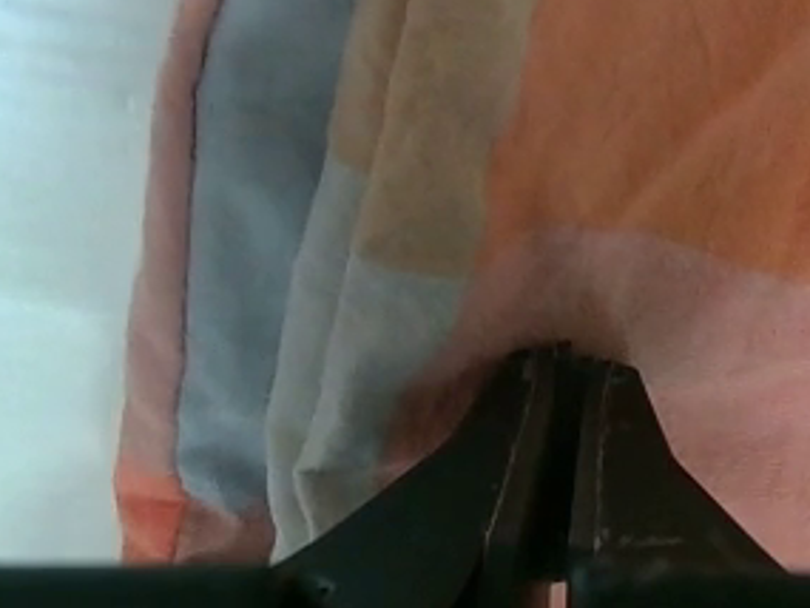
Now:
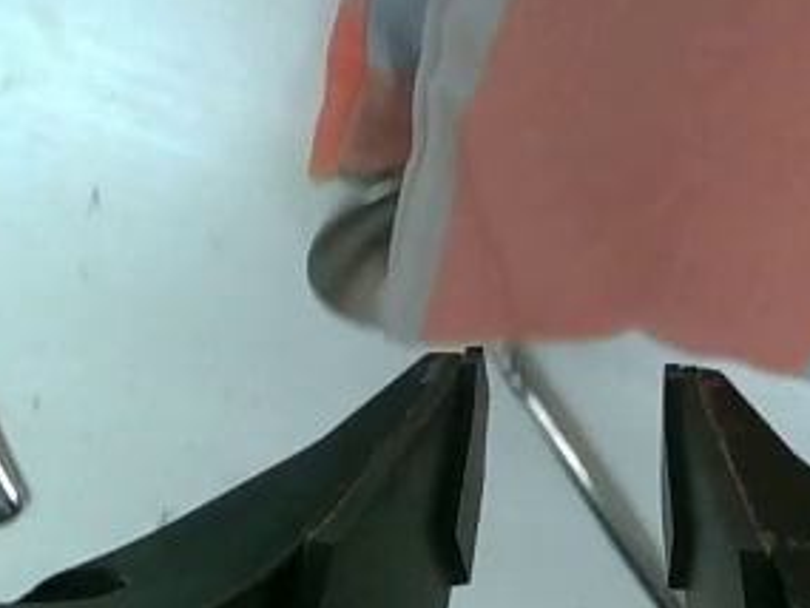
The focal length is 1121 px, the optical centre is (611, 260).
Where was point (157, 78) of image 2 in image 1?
out of view
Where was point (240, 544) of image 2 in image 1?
on the gripper
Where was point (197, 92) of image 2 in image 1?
out of view
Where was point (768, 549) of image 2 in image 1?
on the gripper
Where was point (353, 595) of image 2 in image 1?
on the gripper
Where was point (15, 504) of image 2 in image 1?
out of view
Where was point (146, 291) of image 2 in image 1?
out of view
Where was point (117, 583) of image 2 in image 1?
on the gripper
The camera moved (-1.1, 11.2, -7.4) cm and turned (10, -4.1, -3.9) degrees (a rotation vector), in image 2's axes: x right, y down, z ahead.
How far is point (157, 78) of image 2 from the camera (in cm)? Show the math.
Match in image 1: out of view, so can't triangulate
Estimated depth ≈ 22.5 cm
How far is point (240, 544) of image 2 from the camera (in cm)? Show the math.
Match in image 1: it moves with the camera, so can't triangulate
Estimated depth ≈ 8.5 cm
